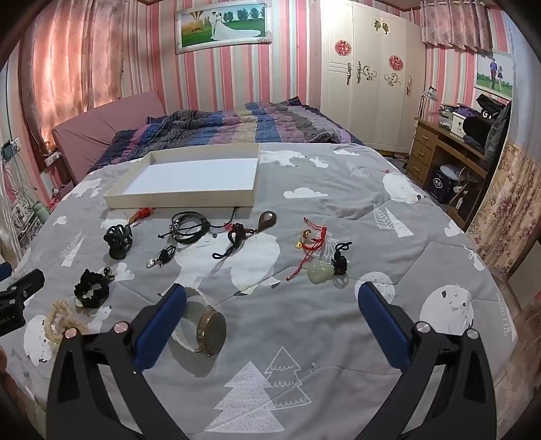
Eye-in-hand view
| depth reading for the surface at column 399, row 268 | 0.25 meters. |
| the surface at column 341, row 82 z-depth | 1.97 meters. |
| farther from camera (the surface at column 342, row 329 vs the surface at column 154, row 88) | The surface at column 154, row 88. |
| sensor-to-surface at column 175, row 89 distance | 2.36 meters. |
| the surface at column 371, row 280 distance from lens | 0.23 meters. |
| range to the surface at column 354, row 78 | 1.92 meters. |
